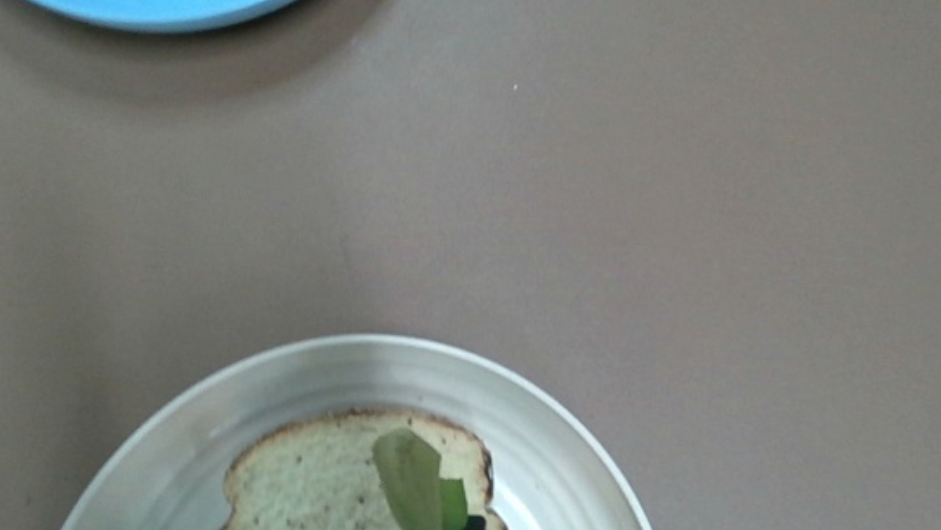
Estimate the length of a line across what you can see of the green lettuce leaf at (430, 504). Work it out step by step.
True size ≈ 1.8 cm
Endpoints: (395, 521), (463, 489)
Apparent size = √((463 − 395)² + (521 − 489)²) = 75 px
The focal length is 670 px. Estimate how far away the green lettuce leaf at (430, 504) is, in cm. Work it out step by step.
Distance = focal length × true size ÷ apparent size = 670 × 1.8 ÷ 75 = 16.1 cm
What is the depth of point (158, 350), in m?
0.247
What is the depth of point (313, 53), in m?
0.287
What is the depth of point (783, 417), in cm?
25.9
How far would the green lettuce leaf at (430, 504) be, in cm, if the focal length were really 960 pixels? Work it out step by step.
Distance = focal length × true size ÷ apparent size = 960 × 1.8 ÷ 75 = 23.0 cm
